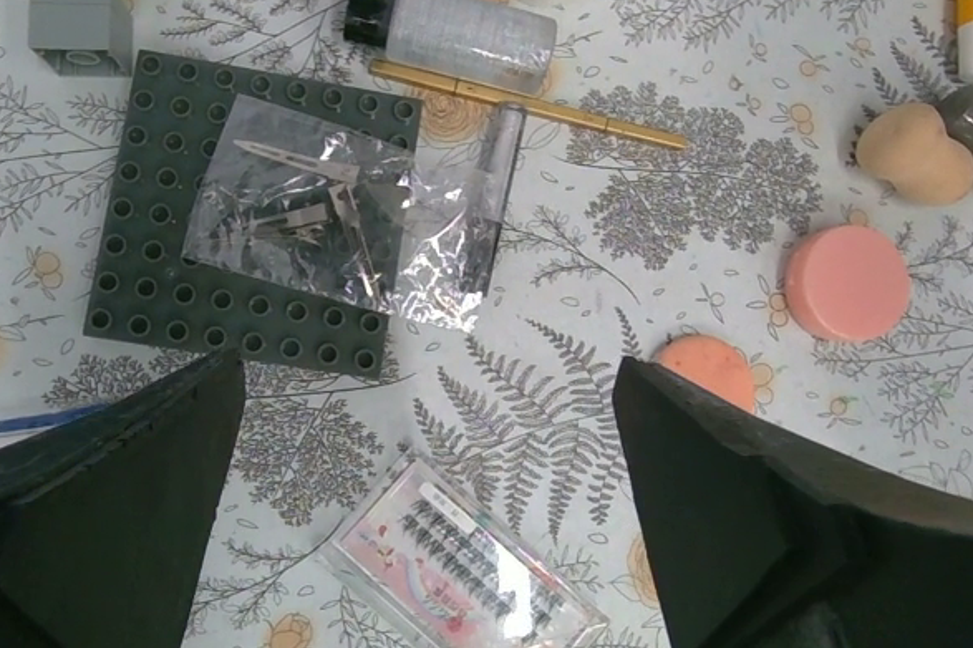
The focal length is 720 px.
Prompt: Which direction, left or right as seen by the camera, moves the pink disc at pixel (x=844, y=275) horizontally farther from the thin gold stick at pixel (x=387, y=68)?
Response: Right

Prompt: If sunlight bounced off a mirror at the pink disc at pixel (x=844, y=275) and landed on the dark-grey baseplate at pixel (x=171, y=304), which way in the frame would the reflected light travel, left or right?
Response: Left

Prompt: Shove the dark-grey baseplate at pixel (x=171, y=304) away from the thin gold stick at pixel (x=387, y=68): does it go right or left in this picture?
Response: Left

